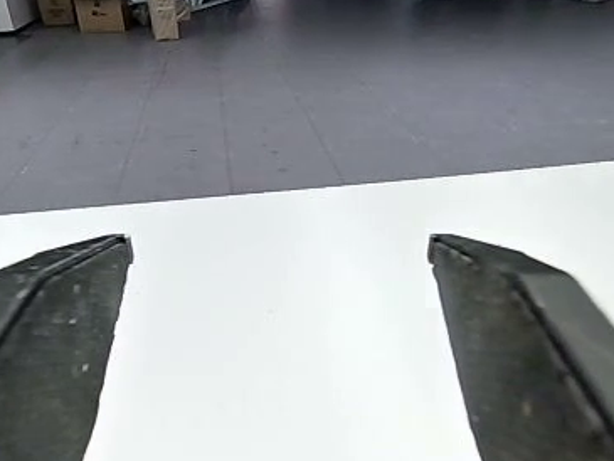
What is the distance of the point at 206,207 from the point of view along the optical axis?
48.6 centimetres

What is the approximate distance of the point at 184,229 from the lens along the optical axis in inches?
17.96

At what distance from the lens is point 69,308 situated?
0.247 feet

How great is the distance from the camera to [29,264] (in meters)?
0.074

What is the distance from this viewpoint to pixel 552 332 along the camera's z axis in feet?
0.210

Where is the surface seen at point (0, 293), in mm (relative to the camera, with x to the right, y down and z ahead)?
(-41, 8, 67)

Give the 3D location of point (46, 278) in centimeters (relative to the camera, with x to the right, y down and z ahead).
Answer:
(-3.7, 0.7, 7.0)

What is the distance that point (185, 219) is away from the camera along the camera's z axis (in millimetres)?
470

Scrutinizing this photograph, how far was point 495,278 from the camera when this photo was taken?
0.074 metres

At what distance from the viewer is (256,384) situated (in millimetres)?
312

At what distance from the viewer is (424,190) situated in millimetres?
508

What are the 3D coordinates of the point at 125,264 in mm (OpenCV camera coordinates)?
(-36, 7, 99)
